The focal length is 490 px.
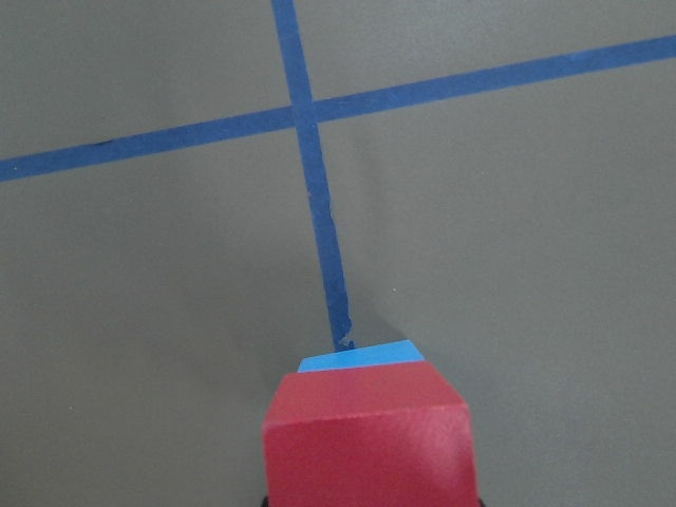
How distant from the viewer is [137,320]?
0.22 m

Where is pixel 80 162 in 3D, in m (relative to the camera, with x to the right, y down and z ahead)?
(-0.117, -0.043, 0.223)

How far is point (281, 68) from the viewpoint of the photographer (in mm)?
220

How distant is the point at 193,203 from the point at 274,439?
0.13 metres

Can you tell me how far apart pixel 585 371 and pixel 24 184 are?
0.27 metres

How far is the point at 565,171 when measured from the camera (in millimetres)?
217

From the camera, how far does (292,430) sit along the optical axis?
125 mm

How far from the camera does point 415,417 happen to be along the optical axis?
0.12 metres

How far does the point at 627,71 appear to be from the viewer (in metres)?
0.22

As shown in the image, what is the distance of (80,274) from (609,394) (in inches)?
9.61

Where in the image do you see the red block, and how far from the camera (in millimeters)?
(367,439), 124 millimeters

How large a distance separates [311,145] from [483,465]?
163 millimetres

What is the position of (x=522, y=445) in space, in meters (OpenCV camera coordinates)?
(0.082, 0.085, 0.219)

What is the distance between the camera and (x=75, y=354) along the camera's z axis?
224mm

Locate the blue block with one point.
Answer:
(359, 358)

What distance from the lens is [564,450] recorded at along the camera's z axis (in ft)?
0.72
